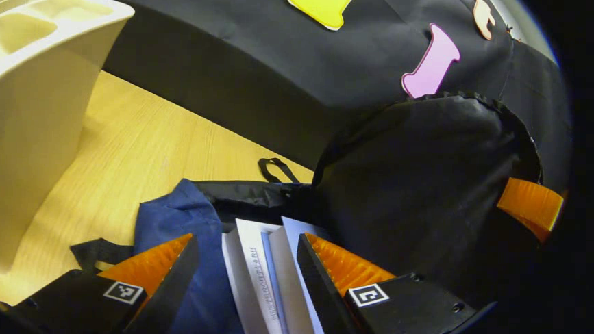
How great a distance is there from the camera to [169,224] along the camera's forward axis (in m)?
0.171

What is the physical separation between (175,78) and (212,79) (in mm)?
77

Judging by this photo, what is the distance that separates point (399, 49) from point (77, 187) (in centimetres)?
69.3

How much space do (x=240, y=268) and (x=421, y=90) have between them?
622 mm

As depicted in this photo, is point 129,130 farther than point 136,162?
Yes

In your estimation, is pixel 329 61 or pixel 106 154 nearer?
pixel 106 154

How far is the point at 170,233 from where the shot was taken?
0.543ft

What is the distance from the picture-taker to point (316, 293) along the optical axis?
99 millimetres

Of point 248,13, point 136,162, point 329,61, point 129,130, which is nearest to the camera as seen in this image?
point 136,162

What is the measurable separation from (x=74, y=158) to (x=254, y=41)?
38.8 cm

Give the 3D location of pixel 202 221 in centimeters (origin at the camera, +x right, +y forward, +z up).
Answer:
(-9.3, 20.0, -6.4)

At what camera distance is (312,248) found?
12.8cm

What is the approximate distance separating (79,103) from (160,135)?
8.00 inches

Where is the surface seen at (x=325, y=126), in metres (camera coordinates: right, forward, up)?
(0.076, 0.552, 0.115)

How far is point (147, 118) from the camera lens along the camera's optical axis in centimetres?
30.8

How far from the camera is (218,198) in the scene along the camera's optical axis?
227 mm

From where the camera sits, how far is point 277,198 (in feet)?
0.931

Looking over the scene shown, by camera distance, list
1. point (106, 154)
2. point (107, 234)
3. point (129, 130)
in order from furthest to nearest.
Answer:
point (129, 130), point (106, 154), point (107, 234)

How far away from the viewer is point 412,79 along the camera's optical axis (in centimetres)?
49.4

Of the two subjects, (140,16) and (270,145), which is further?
(270,145)

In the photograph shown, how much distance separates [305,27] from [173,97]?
33.1cm

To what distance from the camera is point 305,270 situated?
122mm

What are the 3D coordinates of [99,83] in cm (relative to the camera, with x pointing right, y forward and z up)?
(-36.9, 26.2, 18.0)
